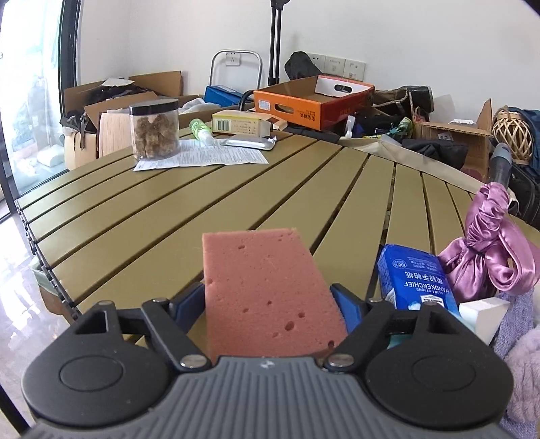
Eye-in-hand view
The distance between the lens and the paper sheet at (203, 157) is 385mm.
Looking at the pink sponge at (267, 297) and point (464, 198), what sits nearer the lens is the pink sponge at (267, 297).
The distance between the lens and the slatted olive table at (209, 203) is 273mm.
distance from point (264, 164) to the paper sheet at (203, 157) is roughly 100mm
The depth of the foil packet at (251, 142) minus the depth of point (304, 193) comes out to 131mm.
Relative to the camera, the small box at (241, 126) is deeper than the blue tissue pack at (415, 277) by 331mm.
